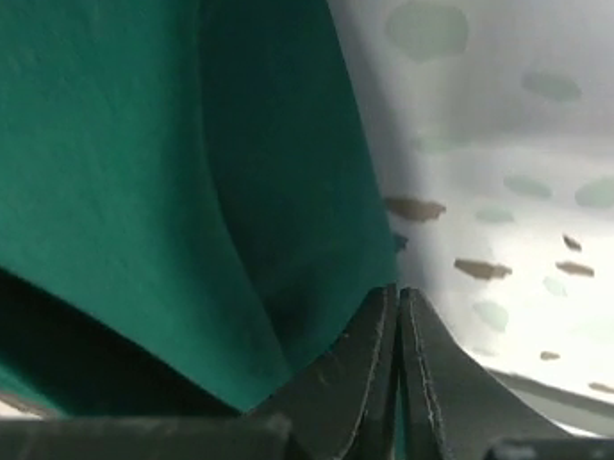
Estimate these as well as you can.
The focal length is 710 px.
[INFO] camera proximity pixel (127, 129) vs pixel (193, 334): pixel (127, 129)
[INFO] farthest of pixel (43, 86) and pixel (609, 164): pixel (609, 164)
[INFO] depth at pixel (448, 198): 18.3 cm
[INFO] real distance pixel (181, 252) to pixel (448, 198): 8.8 cm
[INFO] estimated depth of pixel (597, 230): 16.4 cm
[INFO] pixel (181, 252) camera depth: 11.8 cm
